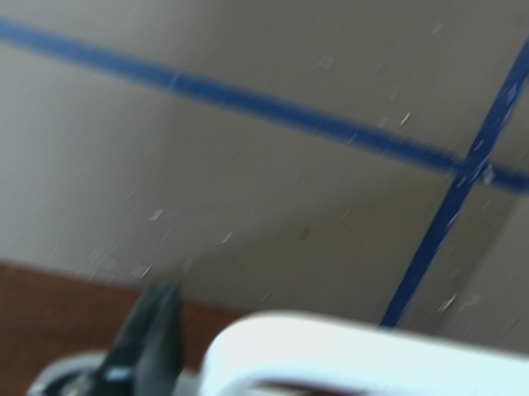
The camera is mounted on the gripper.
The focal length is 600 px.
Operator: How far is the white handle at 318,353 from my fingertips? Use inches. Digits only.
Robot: 0.8
